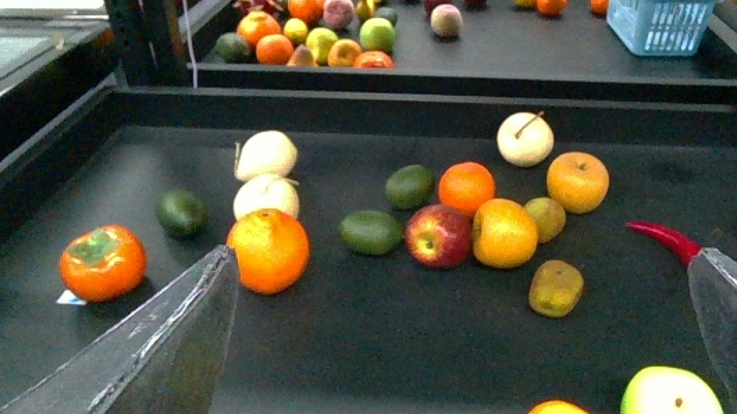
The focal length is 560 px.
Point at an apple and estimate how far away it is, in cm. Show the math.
Location: (437, 231)
Edges: (405, 236), (470, 236)
Apparent size = 470 - 405 = 65 px
Actual size ≈ 8.1 cm
Depth = focal length · actual size / apparent size = 560 · 8.1 / 65 = 69.8 cm
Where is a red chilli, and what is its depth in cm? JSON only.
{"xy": [666, 235], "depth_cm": 74.2}
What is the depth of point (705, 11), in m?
1.357
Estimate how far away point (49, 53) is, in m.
0.910
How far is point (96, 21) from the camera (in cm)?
104.5
